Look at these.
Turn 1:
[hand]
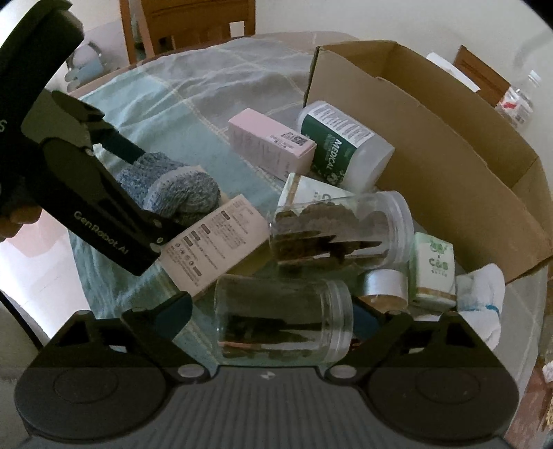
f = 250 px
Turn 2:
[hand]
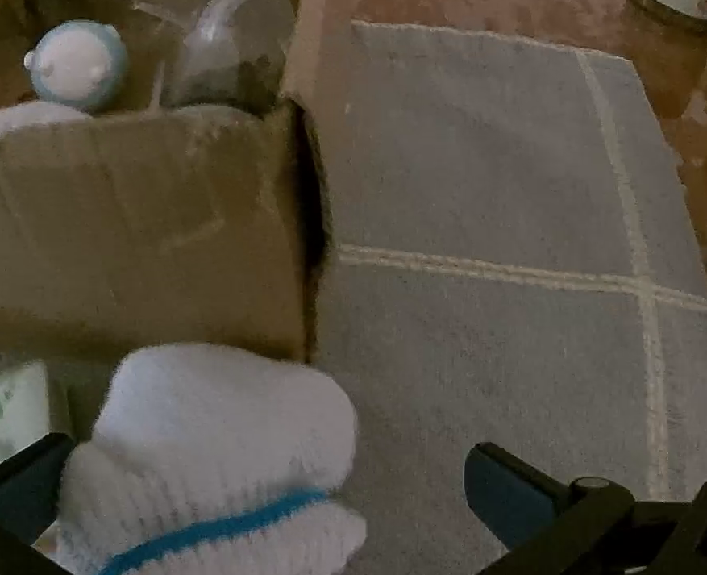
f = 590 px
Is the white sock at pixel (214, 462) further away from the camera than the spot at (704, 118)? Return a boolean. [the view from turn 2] false
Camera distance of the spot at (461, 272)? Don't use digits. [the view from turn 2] two hundred four millimetres
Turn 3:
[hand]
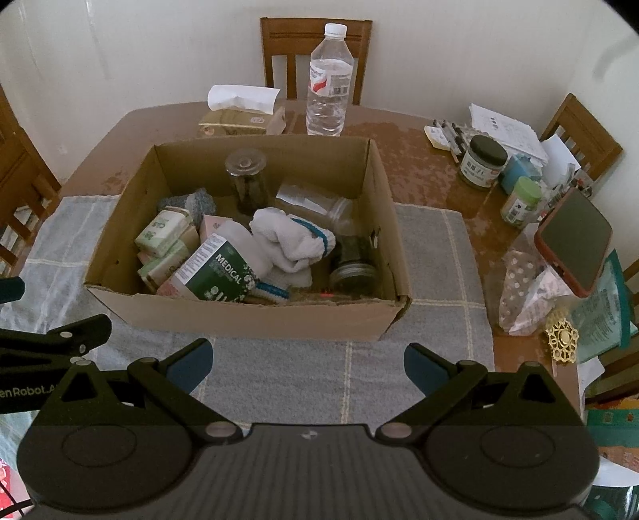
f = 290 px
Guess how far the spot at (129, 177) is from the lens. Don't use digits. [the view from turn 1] one hundred seventy-eight millimetres
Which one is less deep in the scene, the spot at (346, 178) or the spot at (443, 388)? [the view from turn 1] the spot at (443, 388)
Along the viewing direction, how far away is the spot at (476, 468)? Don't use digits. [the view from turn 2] one hundred twenty-two millimetres
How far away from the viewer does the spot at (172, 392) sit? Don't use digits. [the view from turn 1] forty-six millimetres
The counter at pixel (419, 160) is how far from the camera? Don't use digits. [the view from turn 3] four hundred seventy-eight millimetres
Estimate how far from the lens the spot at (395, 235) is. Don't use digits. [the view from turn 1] one hundred forty-six millimetres
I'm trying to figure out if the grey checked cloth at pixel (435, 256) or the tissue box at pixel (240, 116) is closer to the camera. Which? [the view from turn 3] the grey checked cloth
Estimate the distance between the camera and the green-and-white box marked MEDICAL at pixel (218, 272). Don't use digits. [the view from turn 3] two hundred forty-eight millimetres
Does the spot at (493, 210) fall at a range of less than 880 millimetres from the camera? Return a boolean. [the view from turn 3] true
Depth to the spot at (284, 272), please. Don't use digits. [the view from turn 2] one hundred twenty-nine millimetres
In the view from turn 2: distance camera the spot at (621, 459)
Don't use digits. one hundred sixty-five millimetres
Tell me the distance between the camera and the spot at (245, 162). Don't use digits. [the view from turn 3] three hundred nineteen millimetres
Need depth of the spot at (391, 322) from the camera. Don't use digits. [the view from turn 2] one hundred ninety-two millimetres
